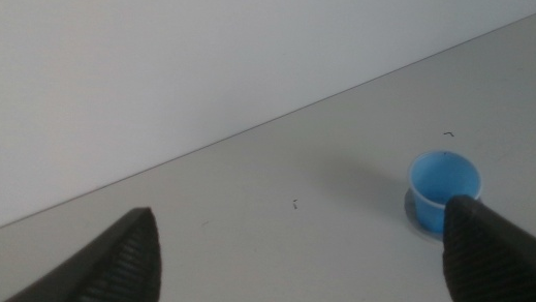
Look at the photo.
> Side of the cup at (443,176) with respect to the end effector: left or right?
Right for the cup at (443,176).
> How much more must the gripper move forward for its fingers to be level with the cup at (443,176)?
About 374 mm, forward only.
